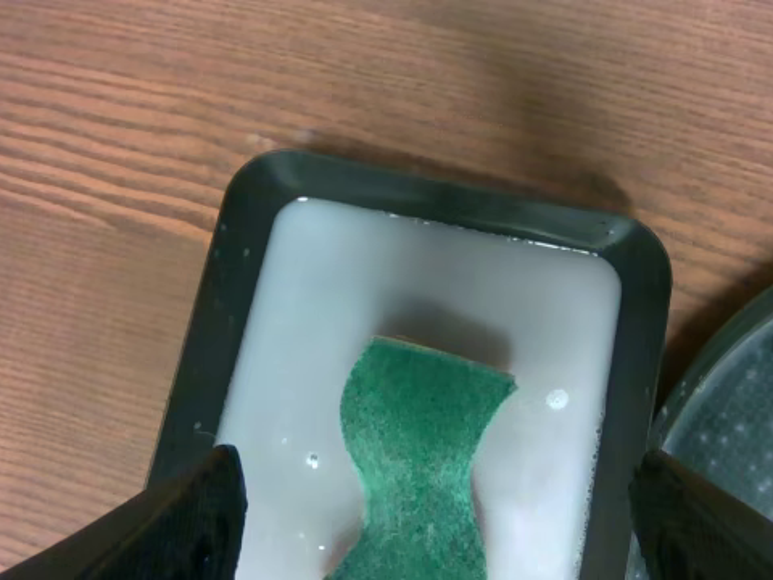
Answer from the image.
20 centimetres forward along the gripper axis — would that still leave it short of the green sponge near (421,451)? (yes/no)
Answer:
no
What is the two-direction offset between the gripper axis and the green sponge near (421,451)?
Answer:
0.7 centimetres to the left / 7.7 centimetres down
